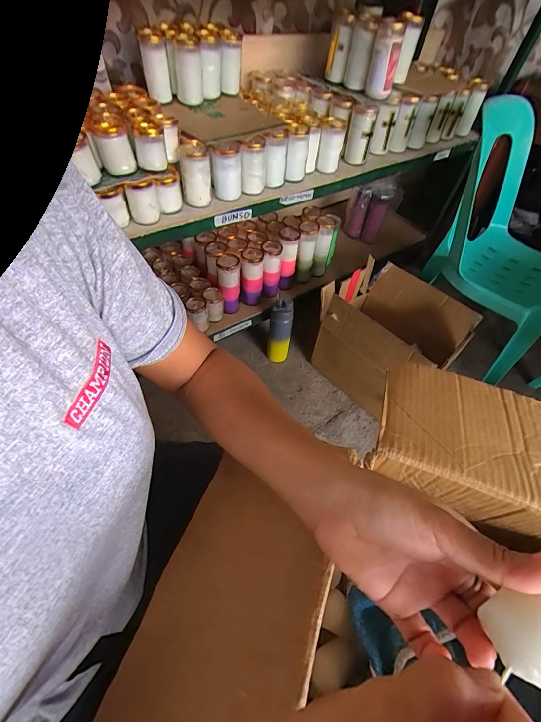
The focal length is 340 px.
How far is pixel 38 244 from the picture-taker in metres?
0.19

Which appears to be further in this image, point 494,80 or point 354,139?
point 494,80

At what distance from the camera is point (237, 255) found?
42.61 inches

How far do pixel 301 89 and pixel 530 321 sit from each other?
990 millimetres

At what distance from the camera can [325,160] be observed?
3.113ft

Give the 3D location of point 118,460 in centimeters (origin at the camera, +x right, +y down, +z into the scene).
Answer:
(-10.6, 6.9, 23.3)

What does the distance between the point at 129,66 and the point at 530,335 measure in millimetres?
1363

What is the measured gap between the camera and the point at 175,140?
0.71 m

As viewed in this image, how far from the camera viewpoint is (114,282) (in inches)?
9.47

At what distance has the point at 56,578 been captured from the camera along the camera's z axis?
196 mm

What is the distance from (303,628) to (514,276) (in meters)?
1.26

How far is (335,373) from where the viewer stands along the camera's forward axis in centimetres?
120.7

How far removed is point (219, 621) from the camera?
265 millimetres

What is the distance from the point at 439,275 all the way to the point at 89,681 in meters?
1.25

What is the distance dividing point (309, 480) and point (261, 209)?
0.85 metres

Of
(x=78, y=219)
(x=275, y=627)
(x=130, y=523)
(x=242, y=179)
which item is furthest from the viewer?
(x=242, y=179)

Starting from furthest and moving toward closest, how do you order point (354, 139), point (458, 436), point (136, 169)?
point (354, 139), point (136, 169), point (458, 436)

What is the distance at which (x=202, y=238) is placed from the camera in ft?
3.81

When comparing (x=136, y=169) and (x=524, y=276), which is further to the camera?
(x=524, y=276)

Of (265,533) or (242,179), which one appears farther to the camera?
(242,179)

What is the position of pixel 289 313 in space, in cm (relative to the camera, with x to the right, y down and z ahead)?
(6.3, -15.8, 111.5)

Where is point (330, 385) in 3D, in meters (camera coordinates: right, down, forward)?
(0.222, 0.092, 1.242)

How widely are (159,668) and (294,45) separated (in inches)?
67.31
